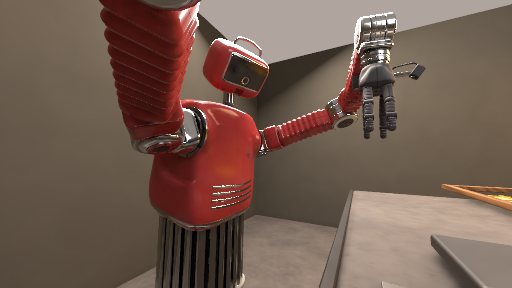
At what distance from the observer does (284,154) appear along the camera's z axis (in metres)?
3.10

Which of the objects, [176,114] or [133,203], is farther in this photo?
[133,203]

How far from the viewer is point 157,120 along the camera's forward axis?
31.7 centimetres

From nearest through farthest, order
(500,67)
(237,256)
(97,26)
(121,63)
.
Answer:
(121,63) → (237,256) → (97,26) → (500,67)

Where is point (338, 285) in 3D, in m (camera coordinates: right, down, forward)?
(0.140, 0.240, 0.327)

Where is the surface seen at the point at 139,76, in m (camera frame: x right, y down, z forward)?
(-0.142, -0.082, 0.235)

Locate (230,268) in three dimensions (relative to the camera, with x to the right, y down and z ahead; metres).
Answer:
(-0.079, 0.386, 0.598)

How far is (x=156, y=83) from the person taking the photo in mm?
242

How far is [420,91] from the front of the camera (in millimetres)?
2348

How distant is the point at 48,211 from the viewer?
1099 mm

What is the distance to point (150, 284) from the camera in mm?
1427

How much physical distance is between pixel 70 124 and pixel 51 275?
878 millimetres

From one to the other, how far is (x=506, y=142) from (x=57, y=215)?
152.22 inches

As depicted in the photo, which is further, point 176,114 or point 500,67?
point 500,67

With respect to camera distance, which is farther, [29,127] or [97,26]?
[97,26]

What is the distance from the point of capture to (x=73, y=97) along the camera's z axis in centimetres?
121.1

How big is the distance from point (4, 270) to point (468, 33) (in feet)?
14.09

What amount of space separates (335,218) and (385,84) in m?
2.69

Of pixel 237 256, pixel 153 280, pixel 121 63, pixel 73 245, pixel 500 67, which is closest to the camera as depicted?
pixel 121 63

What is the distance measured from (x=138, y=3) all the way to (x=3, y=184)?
1.45 metres

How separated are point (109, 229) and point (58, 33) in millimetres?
1293

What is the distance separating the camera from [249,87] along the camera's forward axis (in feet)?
1.99

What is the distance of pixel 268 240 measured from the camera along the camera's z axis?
2.23 meters
